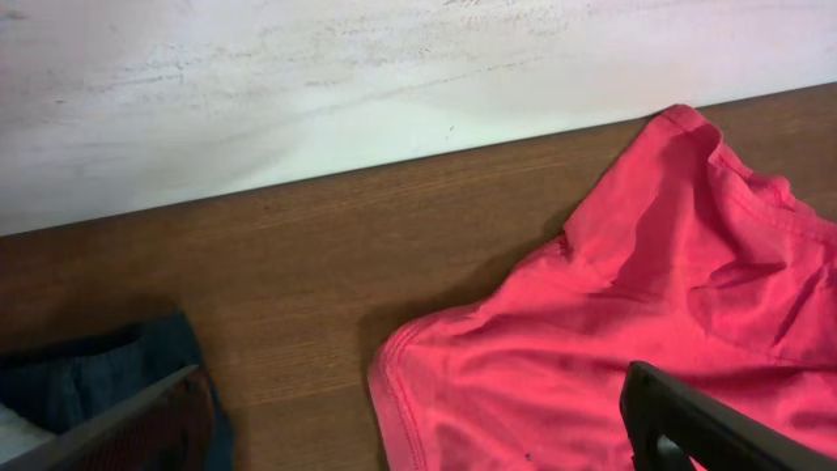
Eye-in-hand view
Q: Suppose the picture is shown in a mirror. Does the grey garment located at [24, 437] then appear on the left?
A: no
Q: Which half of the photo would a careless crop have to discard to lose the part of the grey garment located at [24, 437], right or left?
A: left
